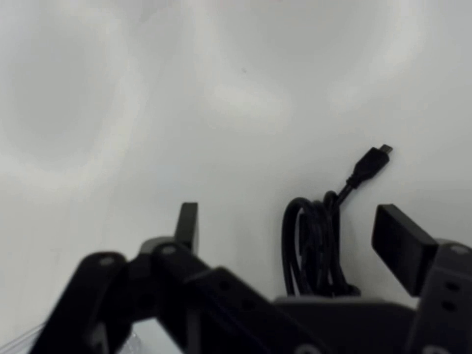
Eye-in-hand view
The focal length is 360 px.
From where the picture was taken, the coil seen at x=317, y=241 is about 8 in away.
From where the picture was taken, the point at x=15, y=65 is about 10 in away.
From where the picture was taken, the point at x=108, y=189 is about 10 in away.
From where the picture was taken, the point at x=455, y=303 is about 4 in away.
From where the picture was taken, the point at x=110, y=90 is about 10 in away.
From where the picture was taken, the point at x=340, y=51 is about 9 in away.
